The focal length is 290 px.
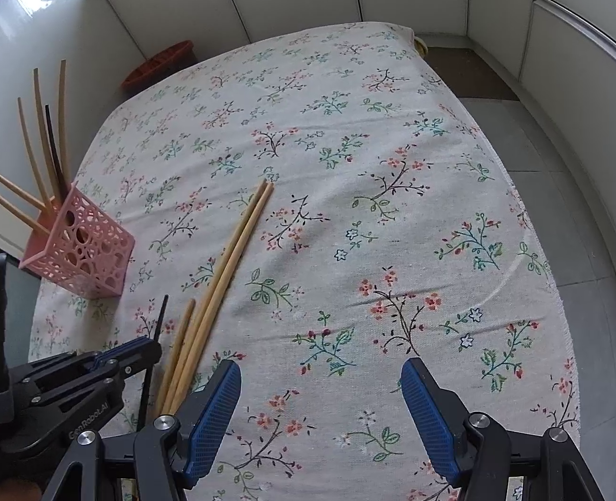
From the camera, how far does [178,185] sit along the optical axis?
0.961ft

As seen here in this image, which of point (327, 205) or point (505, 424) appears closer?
point (505, 424)

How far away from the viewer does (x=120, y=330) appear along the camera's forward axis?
22.7cm

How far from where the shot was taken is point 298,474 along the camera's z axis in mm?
140

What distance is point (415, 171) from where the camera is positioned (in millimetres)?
223

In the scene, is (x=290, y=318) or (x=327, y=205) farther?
(x=327, y=205)

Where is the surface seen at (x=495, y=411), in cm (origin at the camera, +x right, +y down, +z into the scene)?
(11.2, 9.2, 12.8)

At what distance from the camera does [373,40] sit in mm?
355

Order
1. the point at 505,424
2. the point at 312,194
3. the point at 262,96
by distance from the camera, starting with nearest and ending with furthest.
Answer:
the point at 505,424, the point at 312,194, the point at 262,96

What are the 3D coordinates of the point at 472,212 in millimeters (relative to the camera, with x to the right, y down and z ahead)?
(121, -32, 193)

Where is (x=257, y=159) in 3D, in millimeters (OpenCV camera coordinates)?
(-50, -91, 278)

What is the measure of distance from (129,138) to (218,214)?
298 mm

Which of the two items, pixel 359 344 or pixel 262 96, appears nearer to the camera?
pixel 359 344

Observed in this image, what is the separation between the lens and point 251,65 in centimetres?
39.1

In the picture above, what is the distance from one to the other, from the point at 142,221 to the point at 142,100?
13.79 inches

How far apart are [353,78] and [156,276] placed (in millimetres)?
309

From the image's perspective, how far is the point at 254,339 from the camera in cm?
19.1

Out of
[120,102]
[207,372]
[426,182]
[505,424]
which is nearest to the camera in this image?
[505,424]

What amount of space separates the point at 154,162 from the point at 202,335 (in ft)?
0.832

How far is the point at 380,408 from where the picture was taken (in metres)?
0.149

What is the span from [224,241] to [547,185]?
2.349 ft

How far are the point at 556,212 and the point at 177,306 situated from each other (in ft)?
2.401

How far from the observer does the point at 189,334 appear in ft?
0.660
